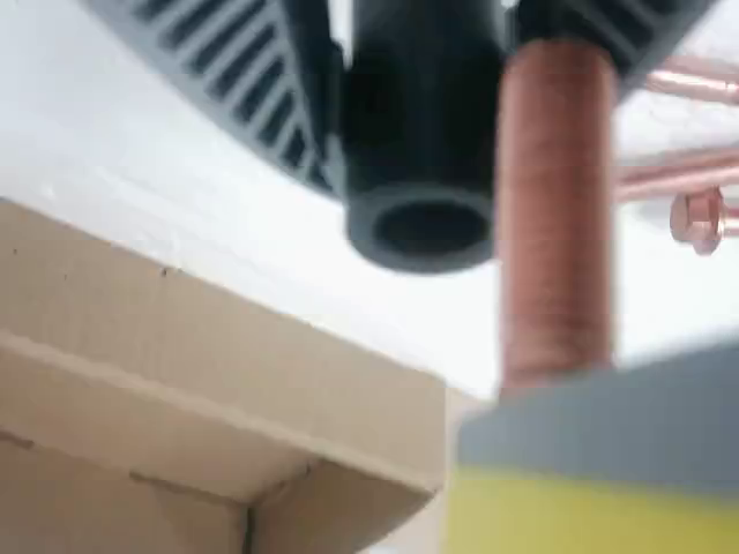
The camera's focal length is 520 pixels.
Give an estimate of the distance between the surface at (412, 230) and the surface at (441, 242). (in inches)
A straight line from the surface at (412, 230) to the surface at (441, 242) would be 0.3 in long.
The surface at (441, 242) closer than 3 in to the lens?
No
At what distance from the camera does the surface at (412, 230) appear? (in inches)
The camera is separated from the surface at (412, 230) by 4.6 in.
